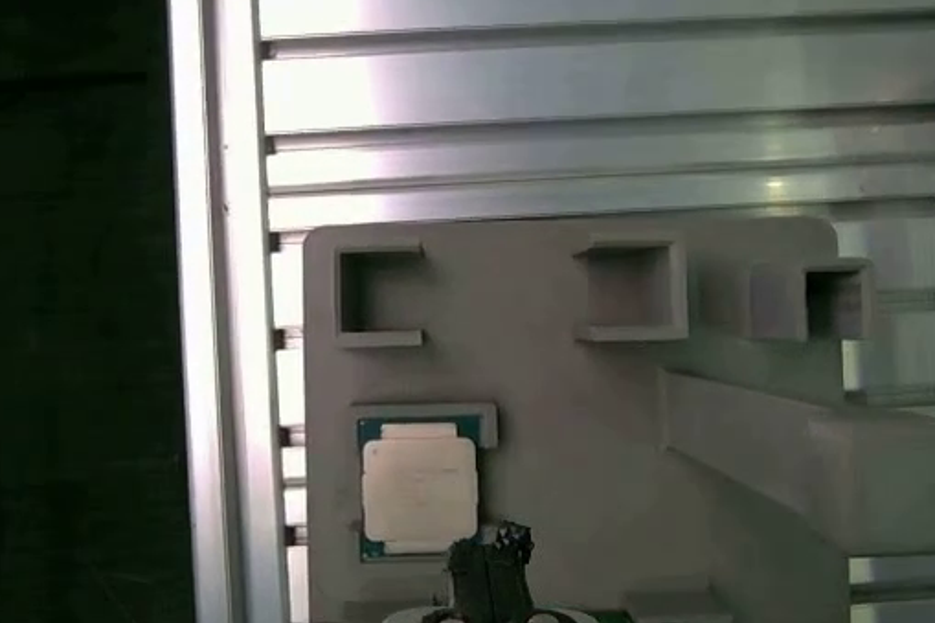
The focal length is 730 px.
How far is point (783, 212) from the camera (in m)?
0.303
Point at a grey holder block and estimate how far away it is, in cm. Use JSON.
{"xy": [638, 296], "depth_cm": 29.3}
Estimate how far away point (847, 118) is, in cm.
30.5
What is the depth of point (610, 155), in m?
0.303
